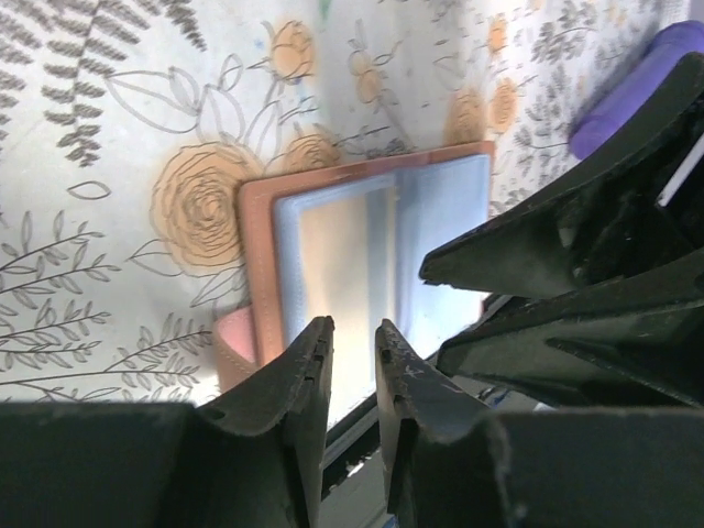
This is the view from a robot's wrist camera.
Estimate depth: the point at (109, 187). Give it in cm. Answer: 12.2 centimeters
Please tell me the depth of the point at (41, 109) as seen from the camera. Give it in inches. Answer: 4.2 inches
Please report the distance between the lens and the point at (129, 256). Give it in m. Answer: 0.129 meters
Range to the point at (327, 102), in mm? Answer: 169 millimeters
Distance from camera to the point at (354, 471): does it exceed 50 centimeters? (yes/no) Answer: No
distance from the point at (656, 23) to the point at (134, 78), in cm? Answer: 51.6 centimeters
